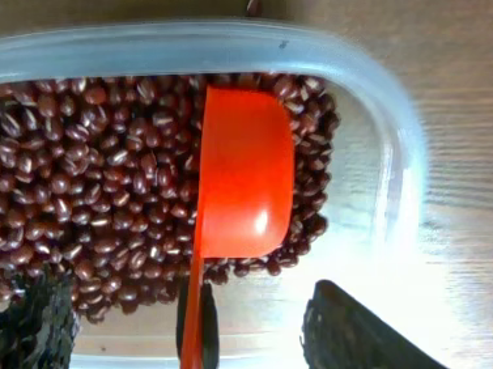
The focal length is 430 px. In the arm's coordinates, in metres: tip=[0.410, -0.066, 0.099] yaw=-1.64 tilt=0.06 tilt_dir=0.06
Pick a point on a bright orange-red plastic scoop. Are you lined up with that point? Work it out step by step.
Bright orange-red plastic scoop: pixel (246, 165)
Spot straight below the gripper: (196, 213)
Error right in the picture: about 0.015 m
Error up in the picture: about 0.014 m
Picture right, in the arm's axes = (cos(yaw), sin(yaw)) = (cos(-1.64), sin(-1.64)) = (-0.069, -0.998)
Picture up, in the arm's axes = (-sin(yaw), cos(yaw)) = (0.998, -0.069)
Move = error right * picture right + error up * picture up = 0.015 * (-0.069, -0.998) + 0.014 * (0.998, -0.069) = (0.013, -0.016) m
Target = tip + move = (0.410, -0.066) + (0.013, -0.016) = (0.423, -0.082) m
Distance to move = sqrt(0.013^2 + (-0.016)^2) = 0.021 m
Lined up (within 0.02 m)? 0.021 >= 0.02, so no
